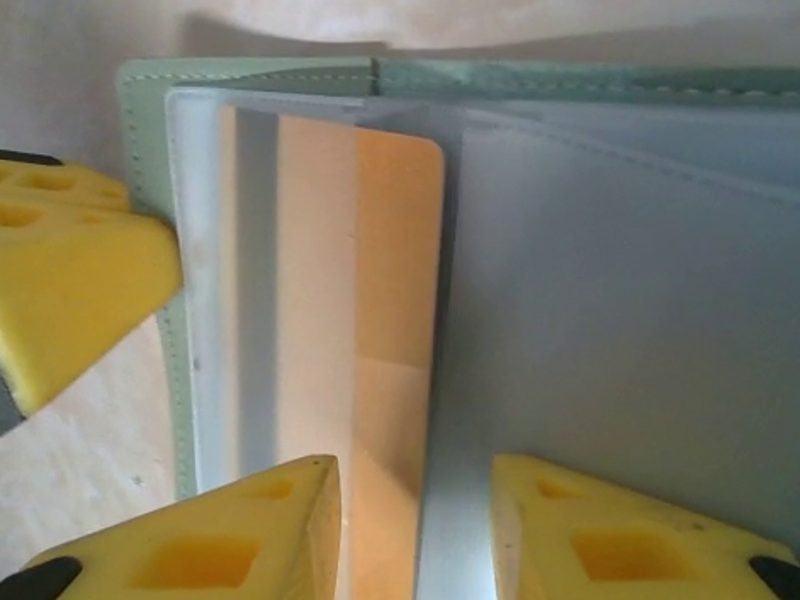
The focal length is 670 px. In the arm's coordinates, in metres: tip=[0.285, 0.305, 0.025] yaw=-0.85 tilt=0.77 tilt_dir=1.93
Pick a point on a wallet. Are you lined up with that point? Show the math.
Wallet: pixel (693, 303)
Spot straight below the gripper: (458, 461)
Offset right in the image ≈ 0.031 m
Offset up in the image ≈ 0.031 m
Image right, in the arm's axes = (cos(yaw), sin(yaw)) = (cos(-0.85), sin(-0.85)) = (0.660, -0.751)
Image up, in the arm's axes = (-sin(yaw), cos(yaw)) = (0.751, 0.660)
Move = offset right · image right + offset up · image up = 0.031 · (0.660, -0.751) + 0.031 · (0.751, 0.660) = (0.044, -0.003) m
Goal = tip + move = (0.285, 0.305) + (0.044, -0.003) = (0.329, 0.302) m
Distance to move = √(0.044² + (-0.003)²) = 0.044 m
Lined up (within 0.02 m)? 0.044 ≥ 0.02, so no
